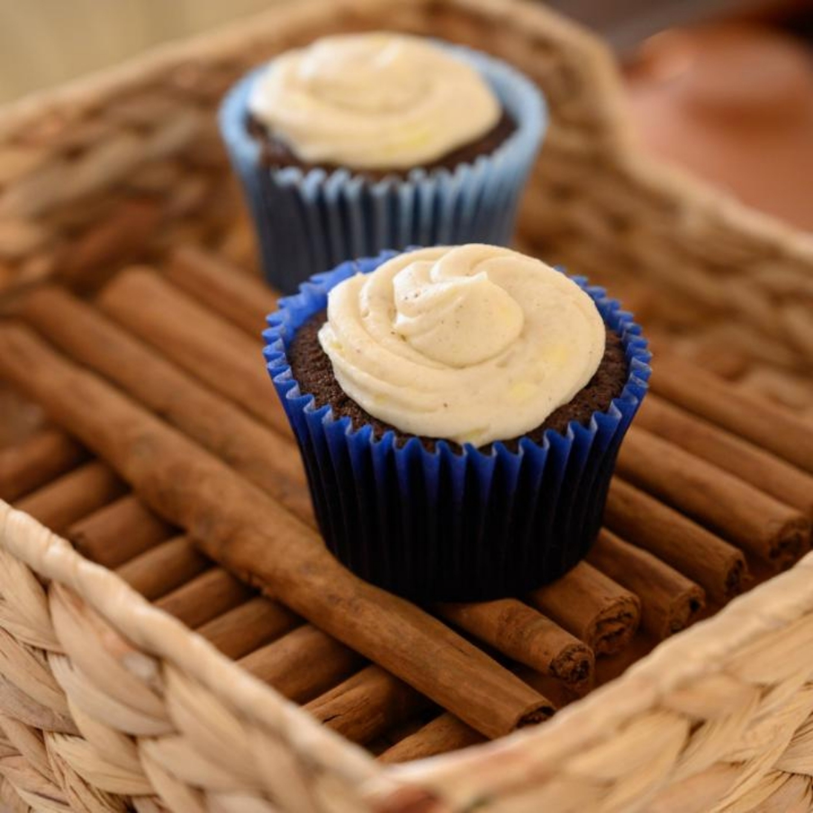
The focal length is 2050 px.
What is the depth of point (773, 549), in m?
0.393
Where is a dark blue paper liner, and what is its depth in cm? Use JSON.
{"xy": [452, 488], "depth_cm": 36.4}
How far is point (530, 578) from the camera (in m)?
0.380
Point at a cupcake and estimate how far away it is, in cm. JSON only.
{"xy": [457, 414], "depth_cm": 35.7}
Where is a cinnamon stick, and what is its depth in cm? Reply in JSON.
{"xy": [169, 399], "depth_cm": 43.4}
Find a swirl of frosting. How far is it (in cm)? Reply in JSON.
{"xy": [462, 342], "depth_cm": 36.0}
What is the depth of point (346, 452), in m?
0.368
